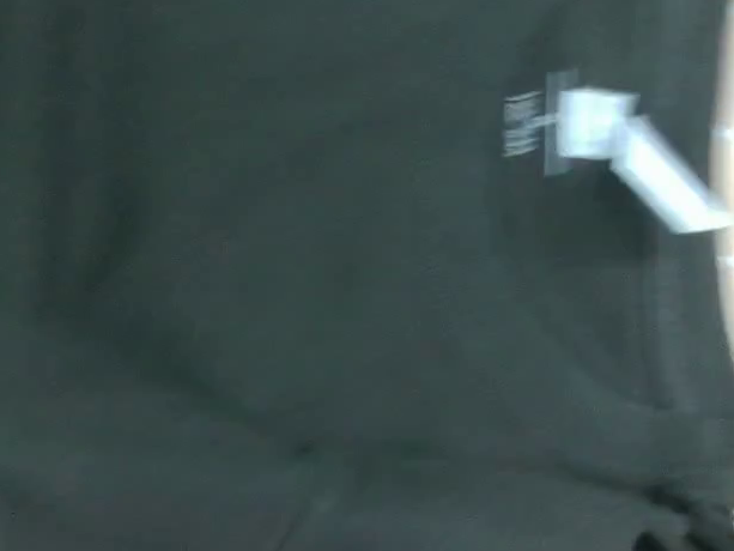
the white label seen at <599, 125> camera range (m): 0.331
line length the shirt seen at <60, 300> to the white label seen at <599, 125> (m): 0.165
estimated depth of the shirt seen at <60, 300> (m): 0.289
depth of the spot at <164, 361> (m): 0.292
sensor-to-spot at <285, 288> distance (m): 0.303
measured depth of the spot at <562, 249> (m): 0.324
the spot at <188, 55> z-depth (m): 0.310
